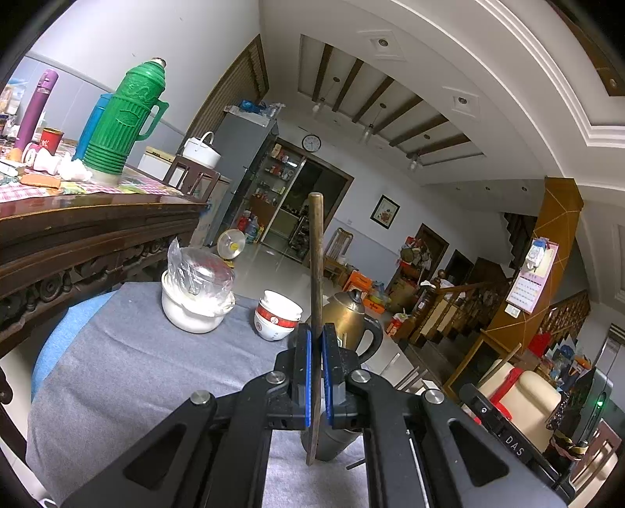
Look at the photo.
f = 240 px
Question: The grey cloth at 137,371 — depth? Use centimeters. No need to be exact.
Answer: ~29 centimeters.

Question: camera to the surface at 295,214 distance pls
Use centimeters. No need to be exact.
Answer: ~510 centimeters.

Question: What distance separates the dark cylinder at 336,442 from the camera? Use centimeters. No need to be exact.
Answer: ~30 centimeters.

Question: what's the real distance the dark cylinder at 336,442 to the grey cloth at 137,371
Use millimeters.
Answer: ~342 millimeters.

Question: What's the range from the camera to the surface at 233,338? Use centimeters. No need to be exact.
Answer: ~54 centimeters.

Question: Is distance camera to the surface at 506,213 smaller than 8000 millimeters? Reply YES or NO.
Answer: YES.

